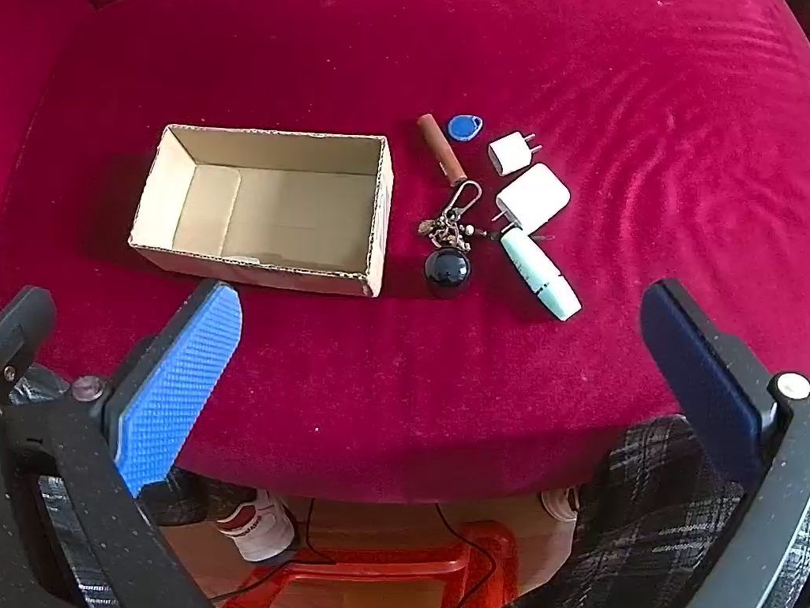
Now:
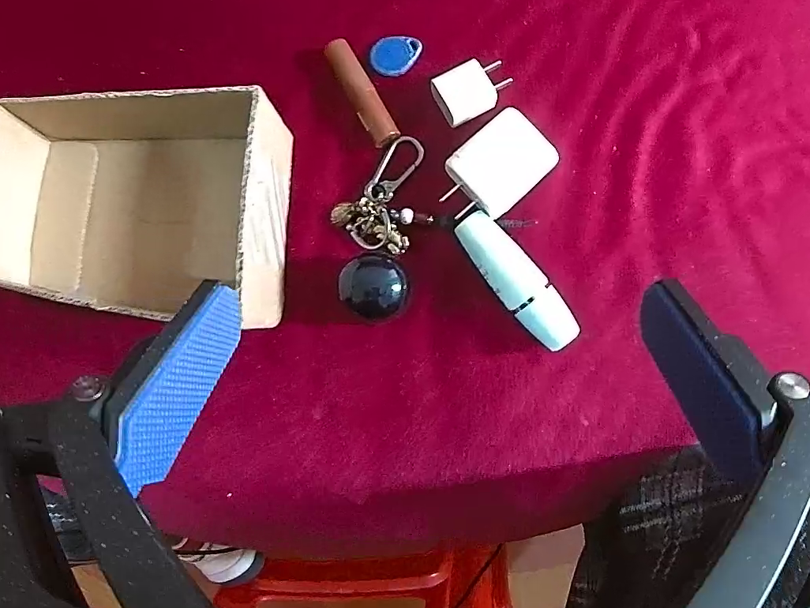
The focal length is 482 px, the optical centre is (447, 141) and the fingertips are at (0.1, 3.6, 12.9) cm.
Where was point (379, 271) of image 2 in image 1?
[453, 258]
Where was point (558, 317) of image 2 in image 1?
[566, 296]
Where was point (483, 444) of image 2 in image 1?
[511, 390]
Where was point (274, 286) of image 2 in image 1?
[381, 271]
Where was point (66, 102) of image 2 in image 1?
[232, 134]
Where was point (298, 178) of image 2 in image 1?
[395, 204]
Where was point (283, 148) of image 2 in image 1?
[390, 182]
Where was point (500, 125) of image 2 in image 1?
[533, 174]
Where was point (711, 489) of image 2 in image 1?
[675, 434]
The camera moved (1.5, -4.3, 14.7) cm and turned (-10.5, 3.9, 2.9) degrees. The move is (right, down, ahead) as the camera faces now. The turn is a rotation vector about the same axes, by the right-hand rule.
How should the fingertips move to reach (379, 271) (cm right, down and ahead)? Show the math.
Match in image 1: (453, 258)
Lens distortion: small
Without the rotation = (453, 258) rotated by (10.5, -3.9, -2.9) degrees = (424, 168)
Parallax in y = 168 − 271 = -103 px
Pixels from centre = 168 − 141 = 27 px
Depth = (focal length × move down − pixels from centre × move ahead) / parallax = (482 × (-4.3) − 27 × 14.7) / (-103) = (-2072.6 − 396.9) / (-103) = -2469.5 / (-103) = 24.0 cm
Right of the camera ≈ -3.5 cm
Down from the camera ≈ 6.7 cm
From the fingertips = (right, down, depth) − fingertips = (-3.5, 6.7, 24.0) − (0.1, 3.6, 12.9) = (-3.6, 3.1, 11.1) cm
Between the fingers? no
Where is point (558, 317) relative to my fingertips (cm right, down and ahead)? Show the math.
Match in image 1: (566, 296)
Lens distortion: small
Without the rotation = (566, 296) rotated by (10.5, -3.9, -2.9) degrees = (533, 196)
Parallax in y = 196 − 317 = -121 px
Pixels from centre = 196 − 141 = 55 px
Depth = (focal length × move down − pixels from centre × move ahead) / parallax = (482 × (-4.3) − 55 × 14.7) / (-121) = (-2072.6 − 808.5) / (-121) = -2881.1 / (-121) = 23.8 cm
Right of the camera ≈ 5.8 cm
Down from the camera ≈ 9.3 cm
From the fingertips = (right, down, depth) − fingertips = (5.8, 9.3, 23.8) − (0.1, 3.6, 12.9) = (5.7, 5.7, 10.9) cm
Between the fingers? no
